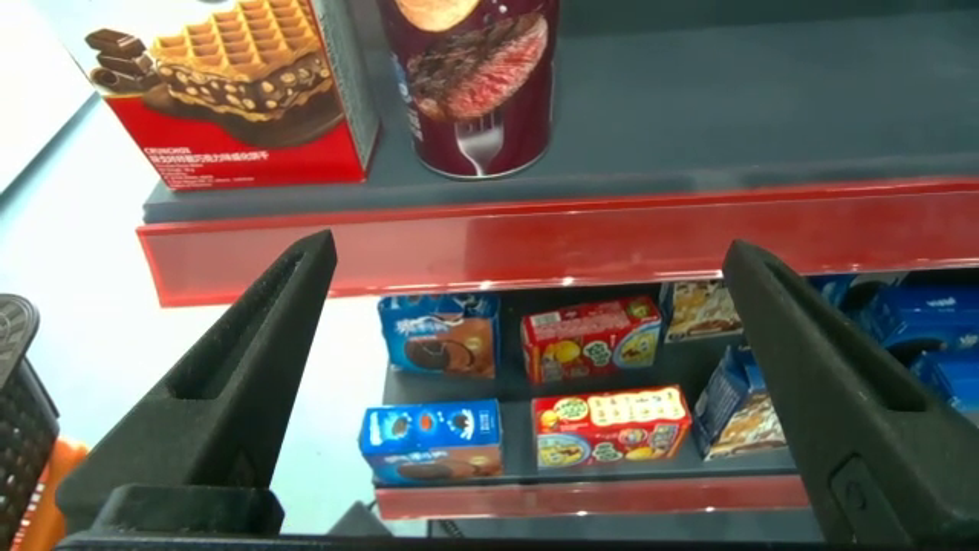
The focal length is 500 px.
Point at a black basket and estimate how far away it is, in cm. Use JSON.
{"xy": [28, 414], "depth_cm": 24.7}
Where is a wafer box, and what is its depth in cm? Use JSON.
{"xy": [230, 78], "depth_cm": 18.6}
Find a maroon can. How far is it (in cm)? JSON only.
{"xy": [470, 45], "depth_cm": 17.8}
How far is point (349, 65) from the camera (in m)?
0.204
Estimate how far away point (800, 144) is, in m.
0.228
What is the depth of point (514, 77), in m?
0.190
